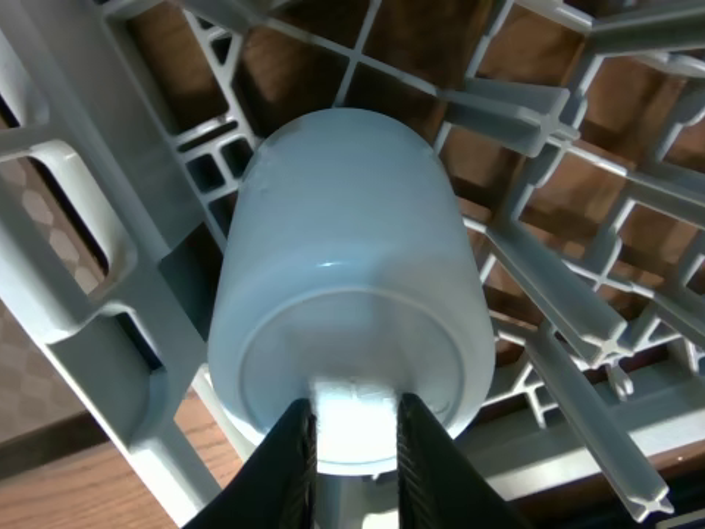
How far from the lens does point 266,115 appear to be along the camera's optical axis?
0.563 feet

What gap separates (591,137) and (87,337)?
181mm

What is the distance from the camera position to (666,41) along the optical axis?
12.4 centimetres

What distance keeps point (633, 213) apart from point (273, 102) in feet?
0.49

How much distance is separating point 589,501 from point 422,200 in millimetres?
230

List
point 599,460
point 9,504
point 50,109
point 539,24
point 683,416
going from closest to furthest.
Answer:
point 50,109 < point 599,460 < point 539,24 < point 683,416 < point 9,504

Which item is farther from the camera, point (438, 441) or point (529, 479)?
point (529, 479)

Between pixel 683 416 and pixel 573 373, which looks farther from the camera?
pixel 683 416

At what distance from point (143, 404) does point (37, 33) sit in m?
0.10

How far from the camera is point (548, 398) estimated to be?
0.21 meters

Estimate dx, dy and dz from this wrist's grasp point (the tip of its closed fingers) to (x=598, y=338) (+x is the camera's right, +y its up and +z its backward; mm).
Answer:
(56, 18, -11)

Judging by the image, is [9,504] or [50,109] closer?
[50,109]

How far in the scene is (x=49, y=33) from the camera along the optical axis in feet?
0.40

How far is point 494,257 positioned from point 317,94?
8.9 cm

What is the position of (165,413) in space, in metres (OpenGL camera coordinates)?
(-0.045, -0.036, -0.115)

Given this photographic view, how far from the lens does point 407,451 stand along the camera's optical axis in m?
0.08

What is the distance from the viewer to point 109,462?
0.773 feet

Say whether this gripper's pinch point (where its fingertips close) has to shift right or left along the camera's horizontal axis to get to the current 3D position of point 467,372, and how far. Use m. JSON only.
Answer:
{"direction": "right", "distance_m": 0.025}

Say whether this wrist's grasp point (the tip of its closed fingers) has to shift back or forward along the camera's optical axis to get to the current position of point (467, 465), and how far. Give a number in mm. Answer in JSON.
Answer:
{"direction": "back", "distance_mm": 29}

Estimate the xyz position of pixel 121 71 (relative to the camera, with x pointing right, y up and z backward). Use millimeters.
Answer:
(-73, 61, -149)

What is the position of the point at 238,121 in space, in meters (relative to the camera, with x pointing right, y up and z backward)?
(-0.039, 0.049, -0.161)

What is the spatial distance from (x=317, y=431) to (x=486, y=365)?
3.7 centimetres

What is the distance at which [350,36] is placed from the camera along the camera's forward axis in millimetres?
161

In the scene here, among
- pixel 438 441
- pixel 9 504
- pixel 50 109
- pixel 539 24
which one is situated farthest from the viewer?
pixel 9 504

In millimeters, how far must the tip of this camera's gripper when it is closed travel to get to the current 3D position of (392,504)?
141

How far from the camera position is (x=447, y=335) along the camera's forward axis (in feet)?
0.30

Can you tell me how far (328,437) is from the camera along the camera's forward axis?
0.317 ft
